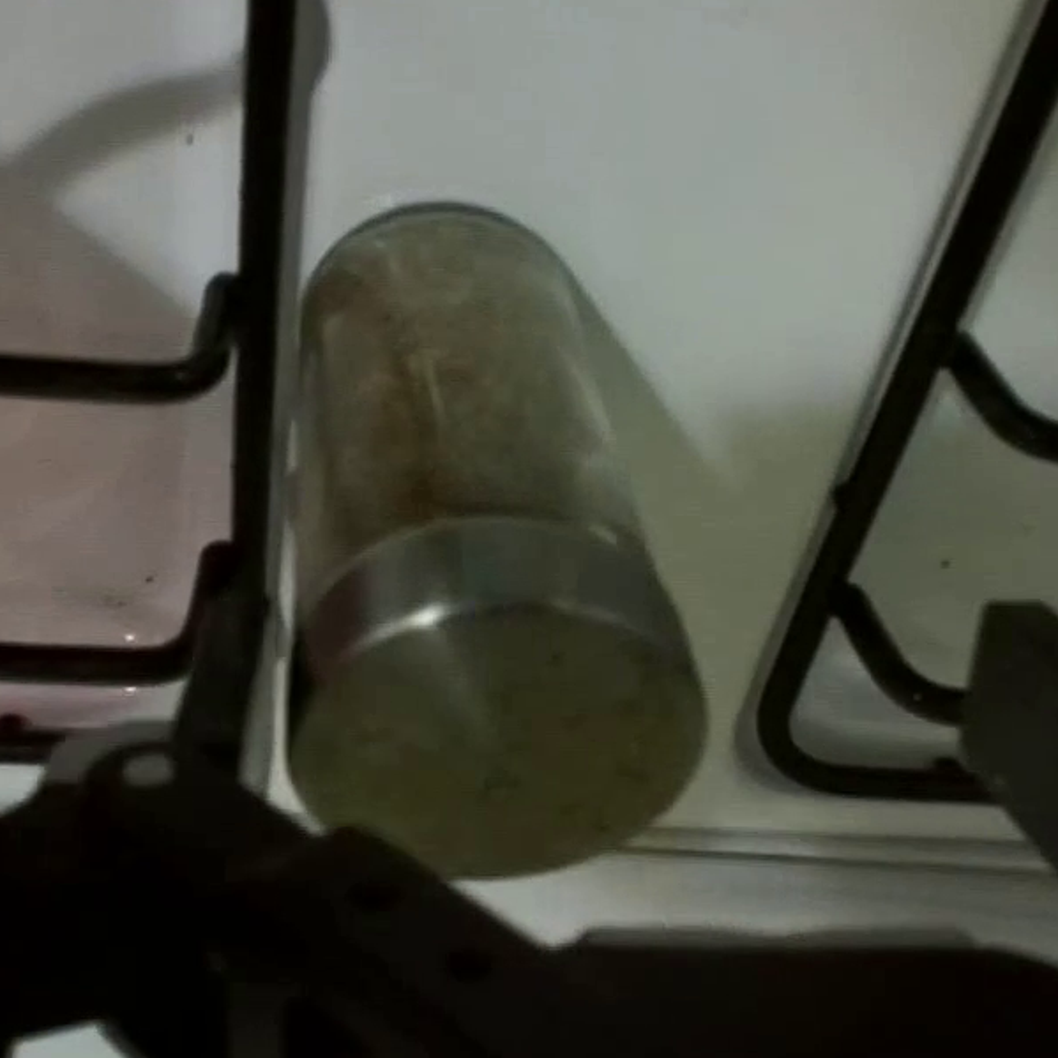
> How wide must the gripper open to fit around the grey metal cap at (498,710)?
roughly 4.2 centimeters
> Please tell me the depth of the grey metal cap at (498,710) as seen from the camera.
13.4 centimeters.
